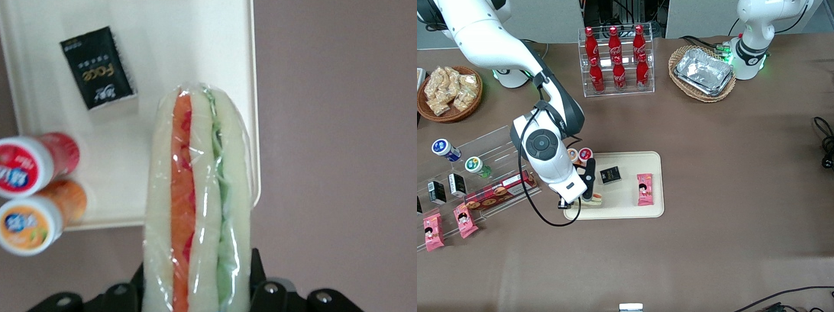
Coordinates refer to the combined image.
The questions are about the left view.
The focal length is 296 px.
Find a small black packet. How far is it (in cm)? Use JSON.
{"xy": [97, 68], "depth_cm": 29.7}
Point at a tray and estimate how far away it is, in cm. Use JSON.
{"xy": [206, 45], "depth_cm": 32.7}
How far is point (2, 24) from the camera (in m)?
0.310
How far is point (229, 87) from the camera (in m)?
0.337
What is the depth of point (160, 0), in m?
0.316
